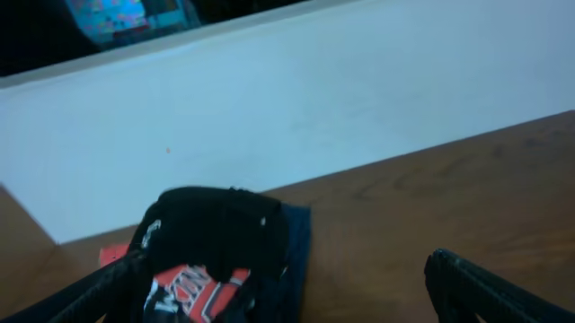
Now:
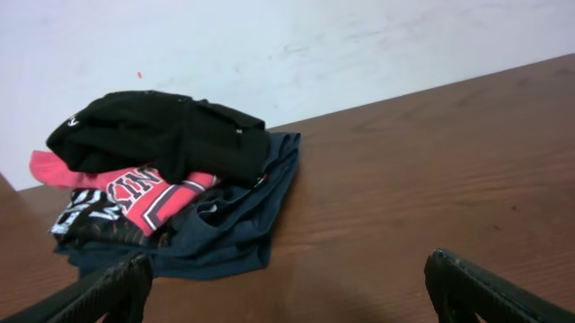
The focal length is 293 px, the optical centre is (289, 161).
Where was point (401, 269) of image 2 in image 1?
out of view
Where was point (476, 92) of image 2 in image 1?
[457, 159]
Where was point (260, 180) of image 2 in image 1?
[284, 270]
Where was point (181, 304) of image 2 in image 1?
out of view
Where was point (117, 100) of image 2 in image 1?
[173, 219]
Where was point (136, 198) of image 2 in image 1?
[193, 299]
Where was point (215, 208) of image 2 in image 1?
[253, 302]
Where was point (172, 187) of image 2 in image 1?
[219, 285]
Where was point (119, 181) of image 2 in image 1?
[178, 281]
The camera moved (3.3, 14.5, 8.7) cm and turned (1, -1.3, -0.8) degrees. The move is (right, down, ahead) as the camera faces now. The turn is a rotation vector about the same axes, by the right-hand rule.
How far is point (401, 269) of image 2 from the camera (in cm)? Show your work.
Same point in image 1: out of view, so can't triangulate
Estimated depth ≈ 27.6 cm
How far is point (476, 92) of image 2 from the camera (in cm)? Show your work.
Same point in image 1: (457, 159)
Lens distortion: small
Corrected for the turn = (457, 159) rotated by (-1, 1.3, 0.8) degrees = (466, 167)
Disparity in y = 167 - 92 = 75 px
Pixels from centre = 167 - 161 = 6 px
Depth = (focal length * move down - pixels from centre * move ahead) / disparity = (293 * 14.5 - 6 * 8.7) / 75 = (4248.5 - 52.2) / 75 = 4196.3 / 75 = 56.0 cm
